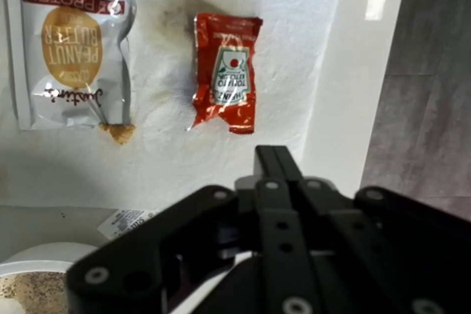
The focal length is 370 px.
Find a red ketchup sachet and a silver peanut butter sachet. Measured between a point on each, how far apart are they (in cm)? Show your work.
Red ketchup sachet: pixel (225, 72), depth ≈ 20.1 cm
Silver peanut butter sachet: pixel (71, 49), depth ≈ 19.8 cm
Offset in the image plane ≈ 8.5 cm
Depth offset = 20.1 − 19.8 = 0.3 cm
Distance = √(offset in the image plane² + depth offset²) = √(8.5² + 0.3²) = 8.5 cm
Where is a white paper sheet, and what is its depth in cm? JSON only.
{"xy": [171, 169], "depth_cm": 23.7}
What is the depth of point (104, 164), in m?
0.23
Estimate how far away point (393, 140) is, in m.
1.23
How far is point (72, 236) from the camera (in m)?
0.25
